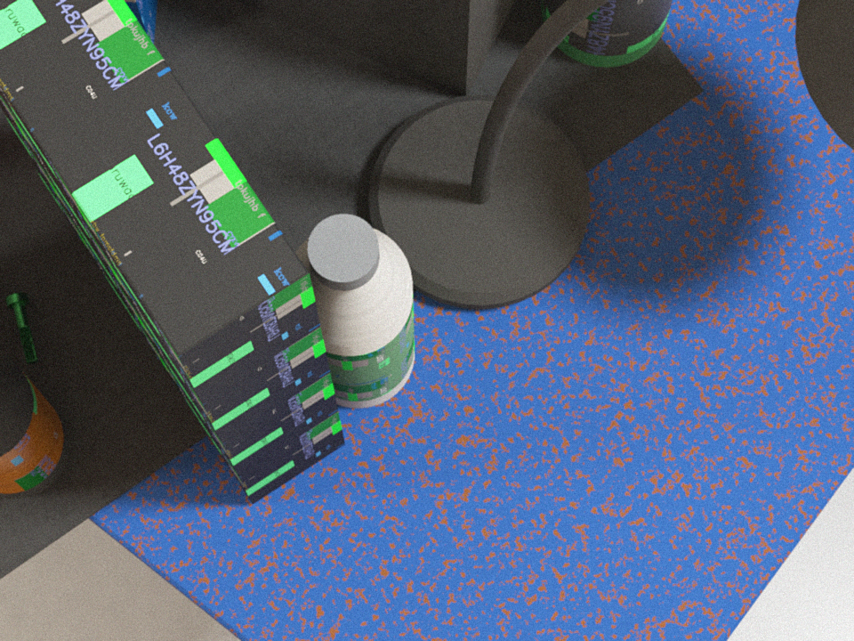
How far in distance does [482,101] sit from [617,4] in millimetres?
93

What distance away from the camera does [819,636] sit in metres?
1.77

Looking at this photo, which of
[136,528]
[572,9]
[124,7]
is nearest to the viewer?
[124,7]

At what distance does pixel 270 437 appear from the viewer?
0.88 metres

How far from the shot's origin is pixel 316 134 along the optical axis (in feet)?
3.39

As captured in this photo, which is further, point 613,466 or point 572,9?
point 613,466

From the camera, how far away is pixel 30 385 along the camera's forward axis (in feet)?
2.97

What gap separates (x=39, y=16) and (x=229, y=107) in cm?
31.3

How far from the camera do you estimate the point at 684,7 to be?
105.4 cm

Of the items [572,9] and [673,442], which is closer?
[572,9]

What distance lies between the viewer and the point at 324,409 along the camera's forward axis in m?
0.90

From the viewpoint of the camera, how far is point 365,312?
860mm

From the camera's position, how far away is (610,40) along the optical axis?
1009 millimetres

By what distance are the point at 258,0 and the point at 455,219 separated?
160 mm

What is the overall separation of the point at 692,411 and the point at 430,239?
0.16m

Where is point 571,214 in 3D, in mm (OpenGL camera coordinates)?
(73, 54, -1003)

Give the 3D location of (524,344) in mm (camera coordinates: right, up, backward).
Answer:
(49, -12, -1006)
